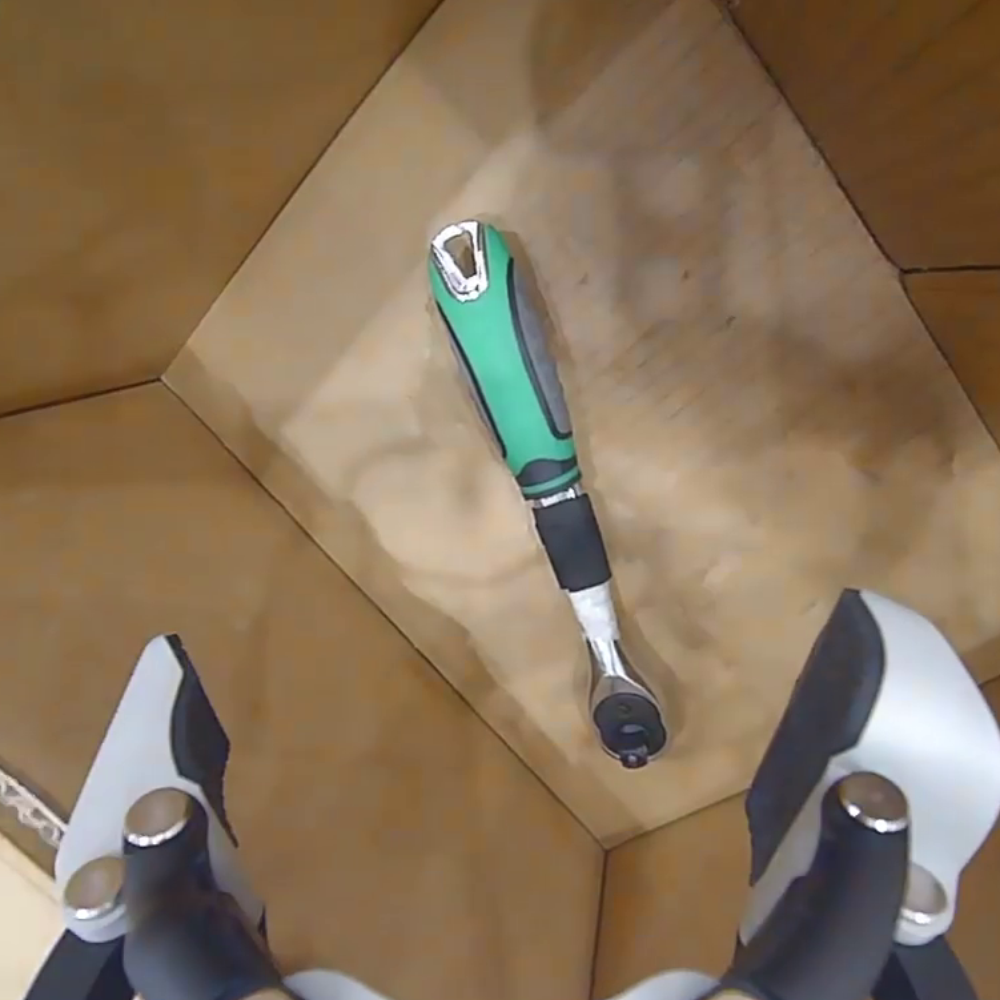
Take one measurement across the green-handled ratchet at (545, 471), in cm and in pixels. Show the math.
Physical size ≈ 20.8 cm
Edges: (458, 221), (647, 762)
Size in the image = sqrt((647 - 458)^2 + (762 - 221)^2) = 573 px
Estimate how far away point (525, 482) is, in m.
0.225
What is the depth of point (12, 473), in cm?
18.2
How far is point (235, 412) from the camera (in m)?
0.253
